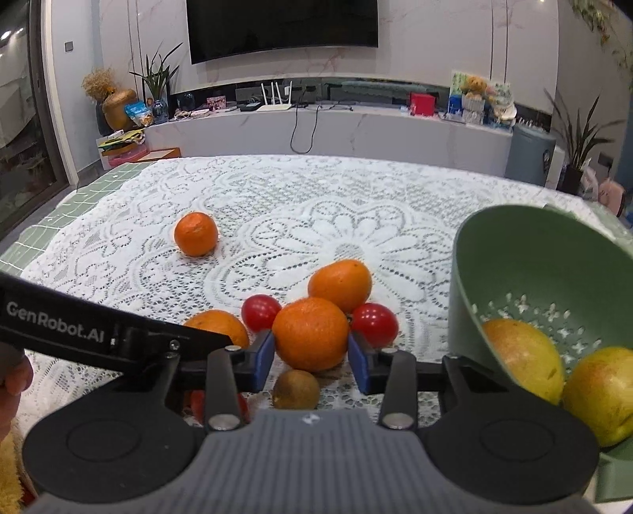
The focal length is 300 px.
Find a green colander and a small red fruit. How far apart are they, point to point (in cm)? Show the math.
Green colander: pixel (533, 265), depth ≈ 19.3 cm
Small red fruit: pixel (372, 320), depth ≈ 17.8 cm
Difference across the image ≈ 14.8 cm
Depth difference = 19.3 - 17.8 = 1.5 cm
Straight-line distance = sqrt(difference across the image^2 + depth difference^2) = sqrt(14.8^2 + 1.5^2) = 14.9 cm
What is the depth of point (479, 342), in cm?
9.7
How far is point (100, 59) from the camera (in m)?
1.64
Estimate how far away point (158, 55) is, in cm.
156.0
